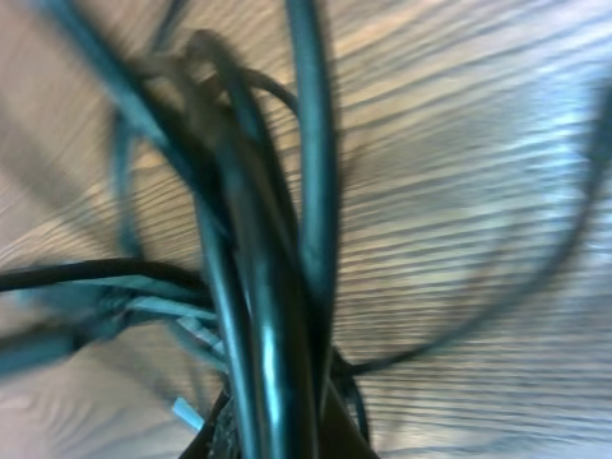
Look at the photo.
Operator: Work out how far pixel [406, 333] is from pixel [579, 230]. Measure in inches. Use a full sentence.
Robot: Measured point to point, pixel [406, 333] and pixel [579, 230] are 2.7 inches apart.
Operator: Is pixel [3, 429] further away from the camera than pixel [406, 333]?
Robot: yes
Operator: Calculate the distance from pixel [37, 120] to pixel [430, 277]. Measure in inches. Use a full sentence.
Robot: The real-world distance between pixel [37, 120] and pixel [430, 277] is approximately 16.2 inches.
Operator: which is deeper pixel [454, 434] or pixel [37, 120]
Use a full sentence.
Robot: Seen from the camera, of pixel [454, 434] and pixel [37, 120] the further one is pixel [37, 120].
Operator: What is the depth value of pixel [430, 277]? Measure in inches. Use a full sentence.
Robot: Pixel [430, 277] appears at a camera distance of 6.1 inches.
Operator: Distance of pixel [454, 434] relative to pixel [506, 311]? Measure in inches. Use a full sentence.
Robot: Pixel [454, 434] lies at a distance from pixel [506, 311] of about 1.9 inches.
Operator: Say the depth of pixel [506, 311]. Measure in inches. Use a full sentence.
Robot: Measured from the camera, pixel [506, 311] is 5.4 inches away.
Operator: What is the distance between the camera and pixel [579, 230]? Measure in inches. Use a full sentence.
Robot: Measured from the camera, pixel [579, 230] is 5.0 inches away.
